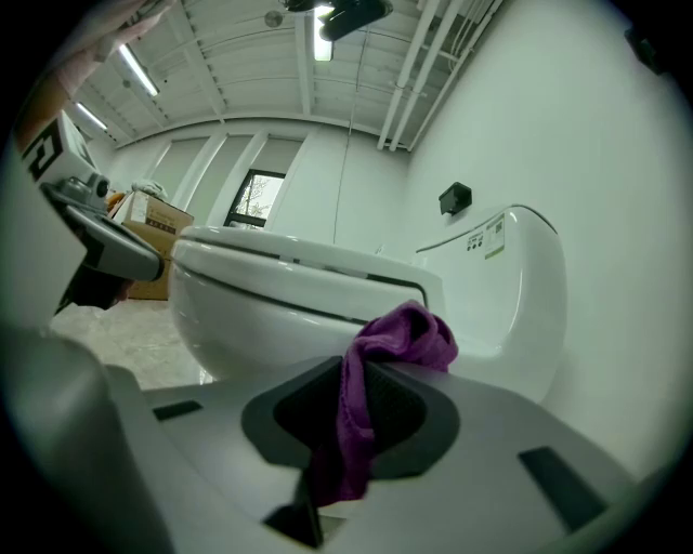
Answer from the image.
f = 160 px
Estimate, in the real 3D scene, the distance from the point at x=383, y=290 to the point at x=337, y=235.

Approximately 175 centimetres

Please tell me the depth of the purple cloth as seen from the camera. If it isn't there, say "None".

Approximately 10 centimetres

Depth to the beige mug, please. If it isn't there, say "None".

None

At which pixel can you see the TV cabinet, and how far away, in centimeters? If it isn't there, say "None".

None

